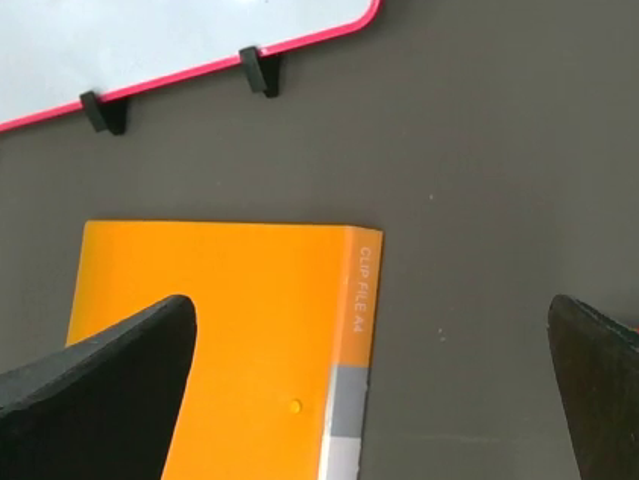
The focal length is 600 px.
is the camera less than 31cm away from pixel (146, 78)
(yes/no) No
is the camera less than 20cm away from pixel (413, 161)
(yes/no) No
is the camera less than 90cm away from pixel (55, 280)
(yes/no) Yes
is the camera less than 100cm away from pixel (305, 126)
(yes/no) Yes
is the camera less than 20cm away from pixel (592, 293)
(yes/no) No
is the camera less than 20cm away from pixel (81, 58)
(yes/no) No
